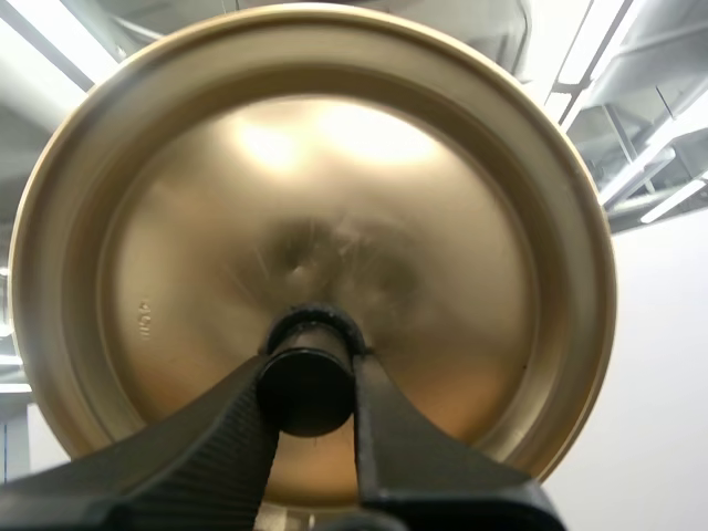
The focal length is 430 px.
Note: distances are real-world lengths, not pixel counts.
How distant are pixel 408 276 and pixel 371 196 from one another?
0.092 feet

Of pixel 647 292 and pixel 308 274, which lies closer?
pixel 308 274

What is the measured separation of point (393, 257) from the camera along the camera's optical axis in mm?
137

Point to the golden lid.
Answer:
[311,232]

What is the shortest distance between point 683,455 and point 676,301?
0.522 ft

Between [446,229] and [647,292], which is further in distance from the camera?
[647,292]

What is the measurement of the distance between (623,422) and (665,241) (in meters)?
0.207

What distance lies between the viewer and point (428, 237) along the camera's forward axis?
13.6cm

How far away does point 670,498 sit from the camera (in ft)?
1.411

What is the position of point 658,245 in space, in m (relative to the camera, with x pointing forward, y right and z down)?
(0.483, 0.337, -0.022)

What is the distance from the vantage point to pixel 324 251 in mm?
136

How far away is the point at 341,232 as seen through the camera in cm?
13.5

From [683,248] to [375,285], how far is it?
0.495 meters

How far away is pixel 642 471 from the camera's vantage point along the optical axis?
43.8 centimetres

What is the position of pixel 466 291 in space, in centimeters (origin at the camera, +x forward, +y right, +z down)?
(13.9, 3.4, 0.9)

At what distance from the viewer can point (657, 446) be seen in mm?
441

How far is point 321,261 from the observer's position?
137 millimetres
